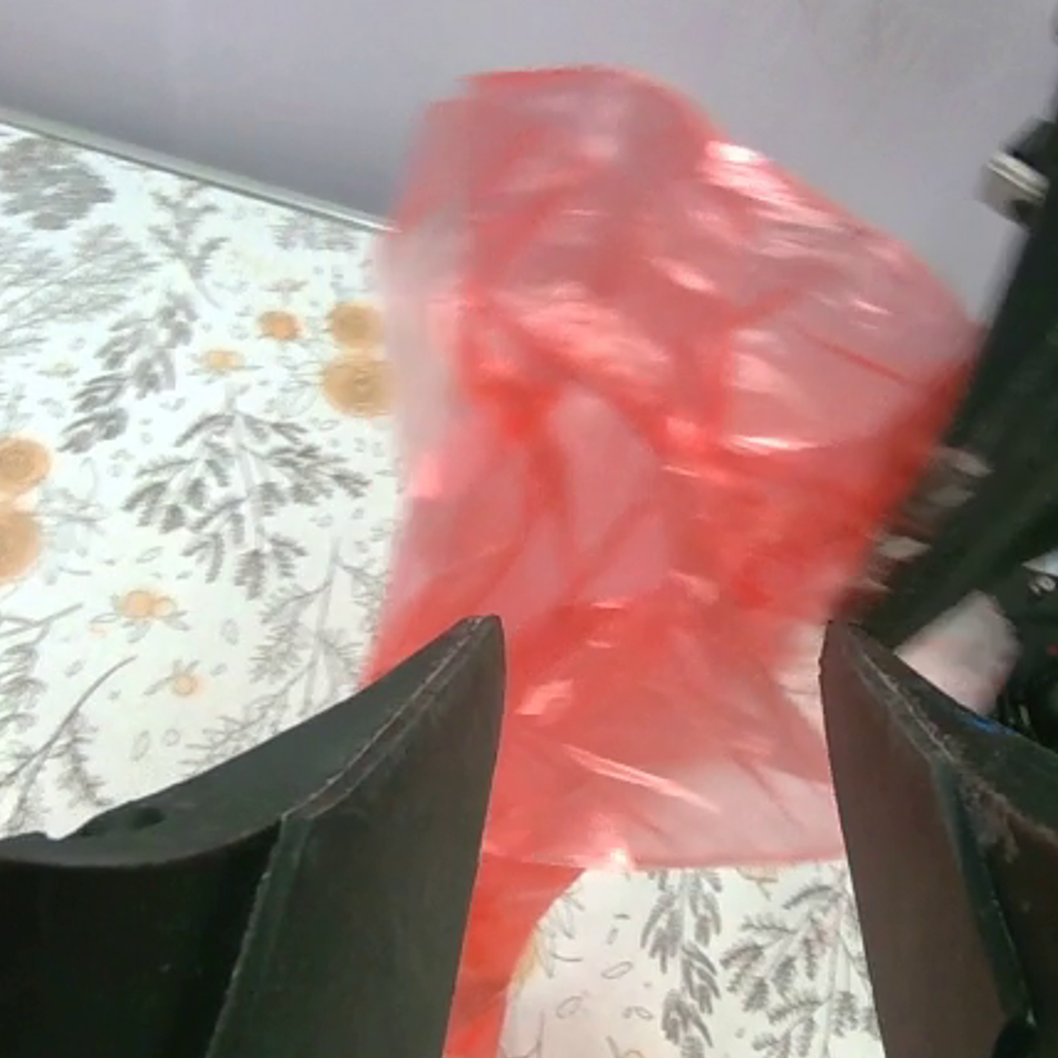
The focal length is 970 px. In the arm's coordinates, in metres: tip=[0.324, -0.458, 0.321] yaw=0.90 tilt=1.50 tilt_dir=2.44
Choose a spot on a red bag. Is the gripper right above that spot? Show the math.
Red bag: pixel (784, 374)
Going straight down, the gripper lands at: (426, 979)
Offset right in the picture ≈ 0.008 m
Offset up in the picture ≈ 0.030 m
Picture right, in the arm's axes = (cos(yaw), sin(yaw)) = (cos(0.90), sin(0.90)) = (0.622, 0.783)
Picture up, in the arm's axes = (-sin(yaw), cos(yaw)) = (-0.783, 0.622)
Move = offset right × picture right + offset up × picture up = 0.008 × (0.622, 0.783) + 0.030 × (-0.783, 0.622) = (-0.019, 0.025) m
Target = tip + move = (0.324, -0.458) + (-0.019, 0.025) = (0.305, -0.433) m
Length of the move = √((-0.019)² + 0.025²) = 0.031 m
Lined up (within 0.02 m)? 0.031 ≥ 0.02, so no
